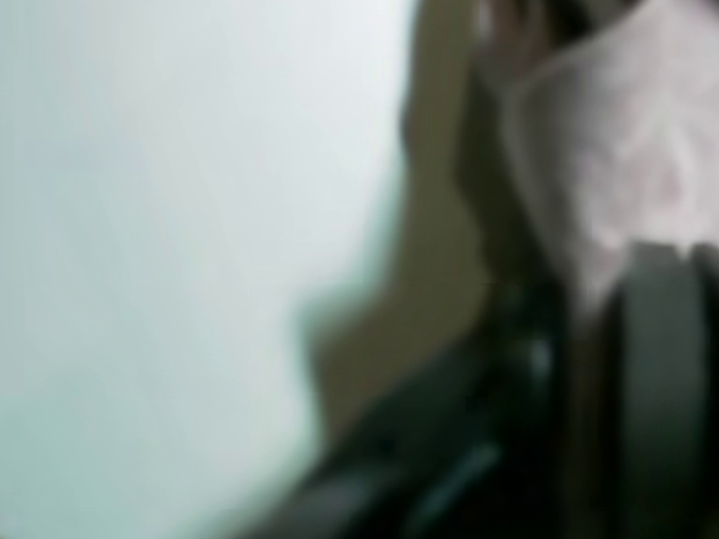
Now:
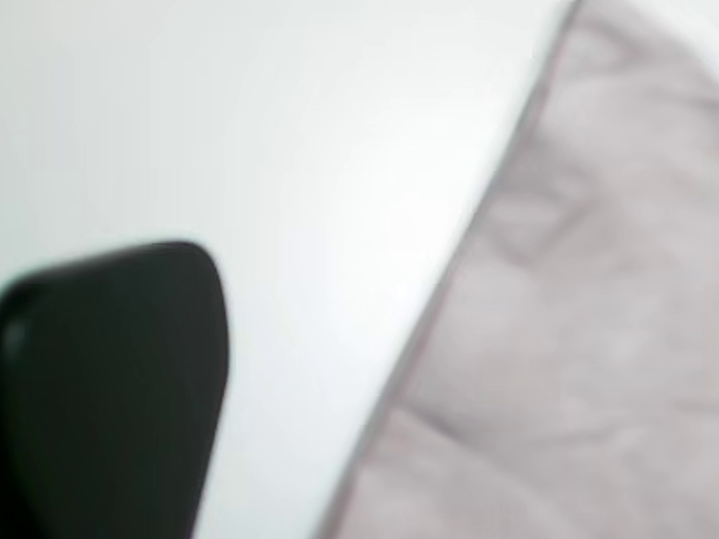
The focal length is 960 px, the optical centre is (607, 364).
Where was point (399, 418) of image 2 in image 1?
out of view
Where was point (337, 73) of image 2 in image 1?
out of view
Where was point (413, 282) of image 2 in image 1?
out of view
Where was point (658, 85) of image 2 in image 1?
out of view
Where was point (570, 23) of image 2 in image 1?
out of view
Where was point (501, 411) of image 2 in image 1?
out of view
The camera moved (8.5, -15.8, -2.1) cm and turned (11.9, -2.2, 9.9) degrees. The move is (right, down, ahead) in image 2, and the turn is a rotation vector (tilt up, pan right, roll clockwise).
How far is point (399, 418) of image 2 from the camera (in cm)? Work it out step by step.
In image 1: out of view, so can't triangulate
Estimated depth ≈ 20.1 cm
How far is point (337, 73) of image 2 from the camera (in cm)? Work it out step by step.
In image 1: out of view, so can't triangulate
Estimated depth ≈ 22.1 cm
